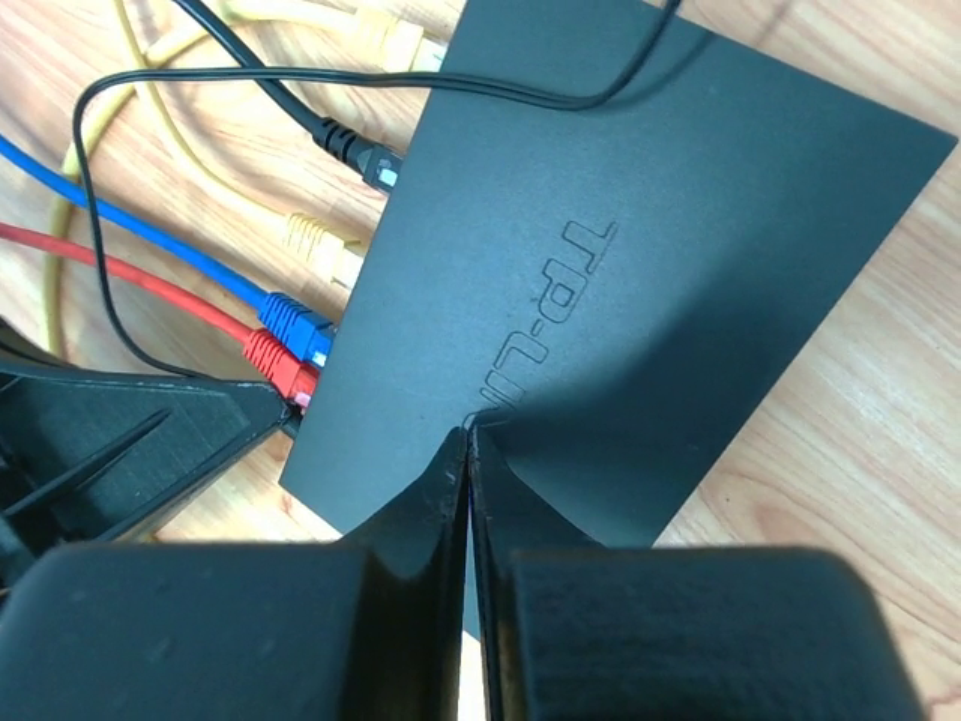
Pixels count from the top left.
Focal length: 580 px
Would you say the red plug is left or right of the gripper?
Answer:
Hmm, left.
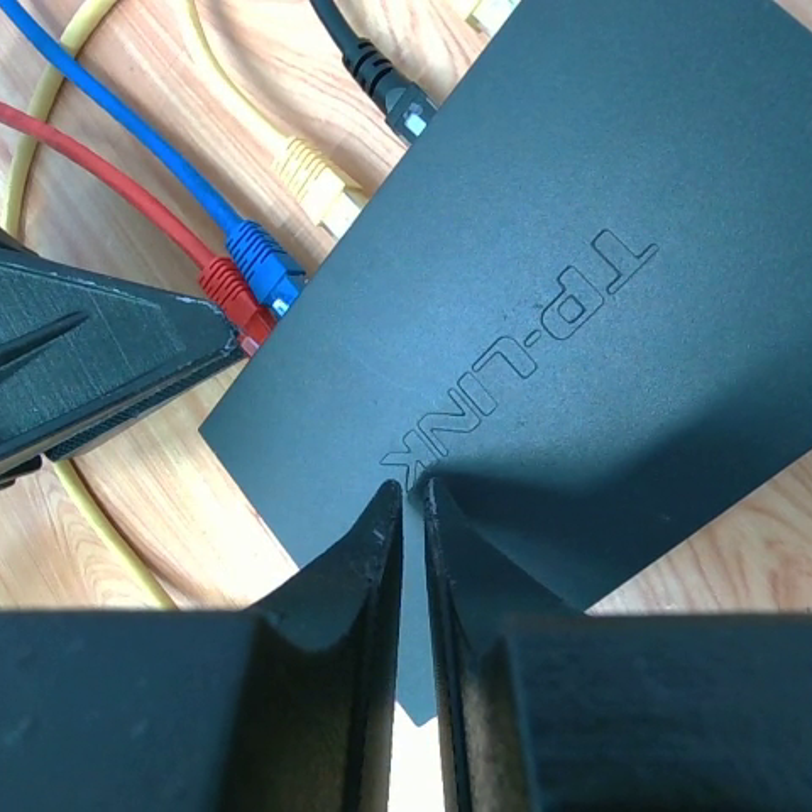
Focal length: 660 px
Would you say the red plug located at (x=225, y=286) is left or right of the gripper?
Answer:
Hmm, left.
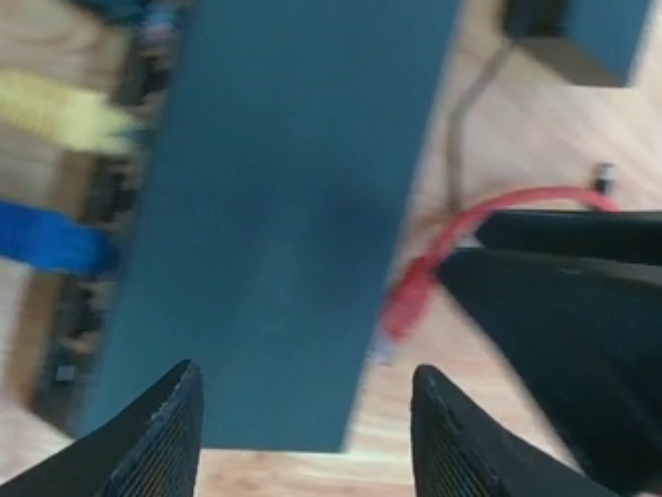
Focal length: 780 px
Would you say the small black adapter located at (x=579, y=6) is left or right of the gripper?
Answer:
Hmm, right.
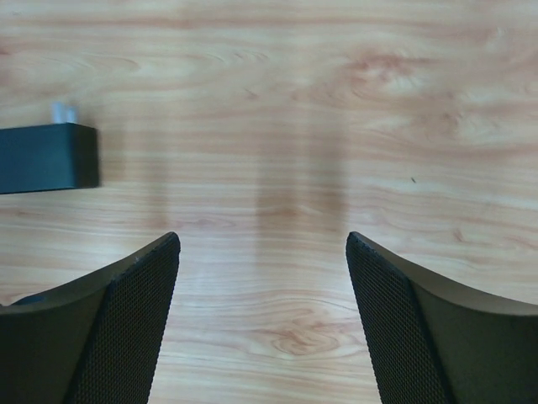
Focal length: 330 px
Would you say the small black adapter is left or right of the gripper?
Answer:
Hmm, left.
